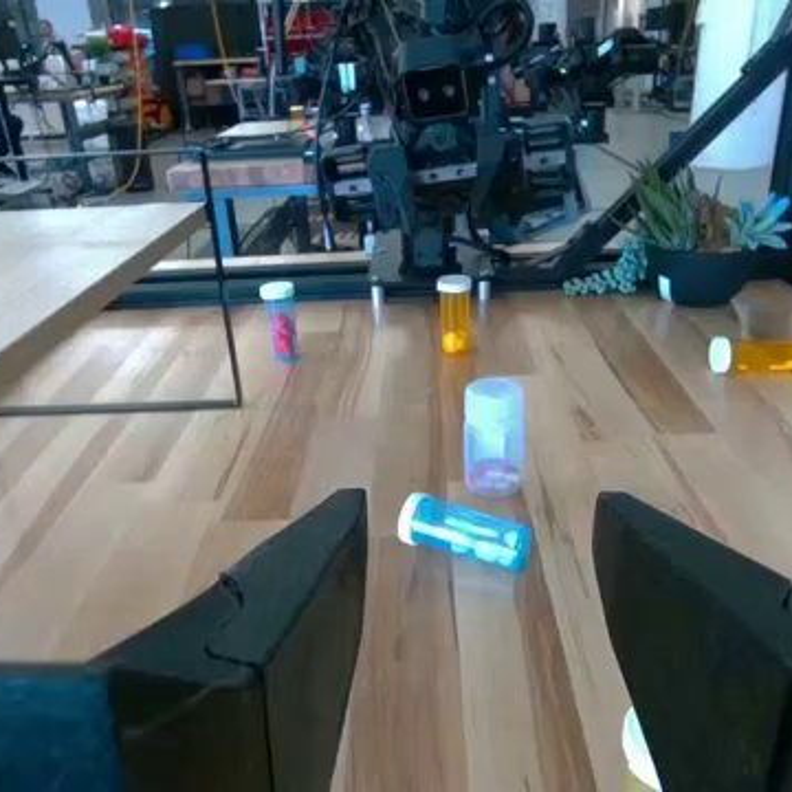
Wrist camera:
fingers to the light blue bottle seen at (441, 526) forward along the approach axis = 21.7 cm
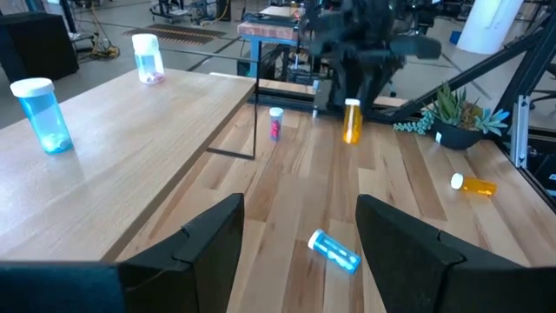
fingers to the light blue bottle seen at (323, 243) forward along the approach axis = 19.7 cm
